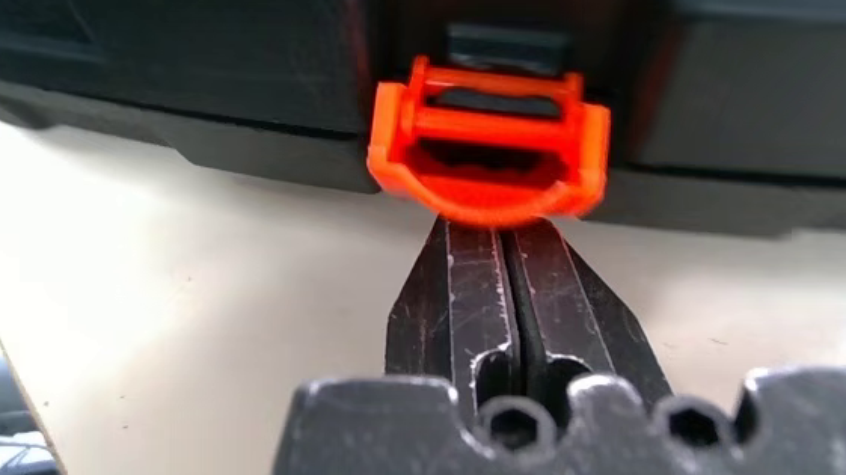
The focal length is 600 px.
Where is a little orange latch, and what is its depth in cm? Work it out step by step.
Pixel: (487, 142)
Edge pixels: (369, 132), (606, 158)
Apparent size = √((606 − 369)² + (158 − 132)²) = 238 px
Physical size ≈ 2.8 cm
Distance = focal length × physical size / apparent size = 600 × 2.8 / 238 = 7.1 cm
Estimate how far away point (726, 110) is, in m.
0.072
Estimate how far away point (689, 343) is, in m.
0.102
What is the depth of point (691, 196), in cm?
8.9
